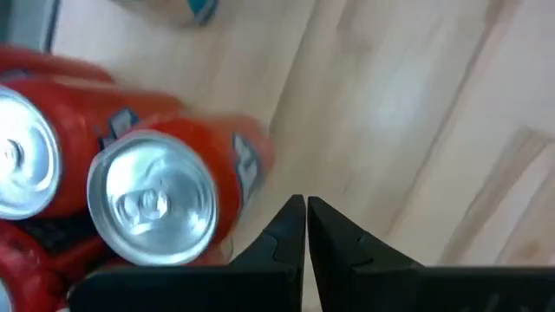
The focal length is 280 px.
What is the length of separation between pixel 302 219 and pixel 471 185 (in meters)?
0.24

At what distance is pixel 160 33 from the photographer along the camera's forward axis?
0.715ft

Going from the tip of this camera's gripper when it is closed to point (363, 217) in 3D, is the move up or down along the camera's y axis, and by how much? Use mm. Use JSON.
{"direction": "down", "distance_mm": 38}

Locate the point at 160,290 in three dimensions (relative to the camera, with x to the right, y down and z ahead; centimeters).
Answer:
(-1.5, 1.7, 3.5)

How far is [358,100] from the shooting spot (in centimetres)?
25.2

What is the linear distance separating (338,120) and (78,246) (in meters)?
0.21

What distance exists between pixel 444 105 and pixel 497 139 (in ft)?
0.18

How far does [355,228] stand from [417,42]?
223 millimetres

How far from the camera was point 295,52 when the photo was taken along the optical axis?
210 mm

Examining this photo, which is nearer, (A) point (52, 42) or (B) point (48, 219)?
(B) point (48, 219)

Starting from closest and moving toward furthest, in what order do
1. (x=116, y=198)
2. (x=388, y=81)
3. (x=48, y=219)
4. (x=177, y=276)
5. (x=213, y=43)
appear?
1. (x=177, y=276)
2. (x=116, y=198)
3. (x=48, y=219)
4. (x=213, y=43)
5. (x=388, y=81)

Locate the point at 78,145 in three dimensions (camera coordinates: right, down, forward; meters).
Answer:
(-0.085, -0.006, 0.117)

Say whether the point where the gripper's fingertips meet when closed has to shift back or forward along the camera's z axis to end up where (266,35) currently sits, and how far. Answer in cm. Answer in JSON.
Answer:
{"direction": "forward", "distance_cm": 10.0}

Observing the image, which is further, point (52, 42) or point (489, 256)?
point (489, 256)

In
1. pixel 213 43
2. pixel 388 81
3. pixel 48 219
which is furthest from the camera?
pixel 388 81

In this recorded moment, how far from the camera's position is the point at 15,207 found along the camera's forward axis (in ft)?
0.38

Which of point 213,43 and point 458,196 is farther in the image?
point 458,196

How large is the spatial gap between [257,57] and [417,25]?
140 mm

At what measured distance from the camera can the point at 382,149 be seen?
25.7 cm

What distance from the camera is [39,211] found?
11.9 centimetres

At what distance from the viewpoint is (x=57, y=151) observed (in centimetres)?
11.1

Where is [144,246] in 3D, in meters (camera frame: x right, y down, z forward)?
(-0.057, 0.037, 0.117)

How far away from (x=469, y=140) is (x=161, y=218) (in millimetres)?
256

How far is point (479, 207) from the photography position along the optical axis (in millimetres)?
254

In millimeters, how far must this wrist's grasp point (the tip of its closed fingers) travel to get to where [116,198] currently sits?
78

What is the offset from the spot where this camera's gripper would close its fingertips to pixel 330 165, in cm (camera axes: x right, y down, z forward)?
(3.8, -1.2, 15.5)

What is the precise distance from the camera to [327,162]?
0.27m
